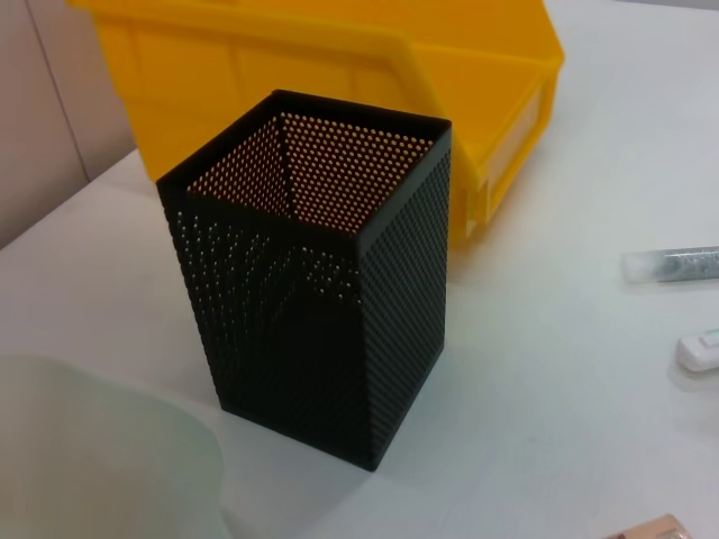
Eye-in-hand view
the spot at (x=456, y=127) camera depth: 41.3 cm
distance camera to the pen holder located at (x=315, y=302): 20.8 cm
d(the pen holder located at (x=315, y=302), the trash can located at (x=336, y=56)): 12.5 cm
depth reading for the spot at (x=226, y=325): 23.9 cm
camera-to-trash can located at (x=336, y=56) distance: 28.5 cm
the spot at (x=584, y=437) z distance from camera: 25.9 cm
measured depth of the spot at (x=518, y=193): 38.6 cm
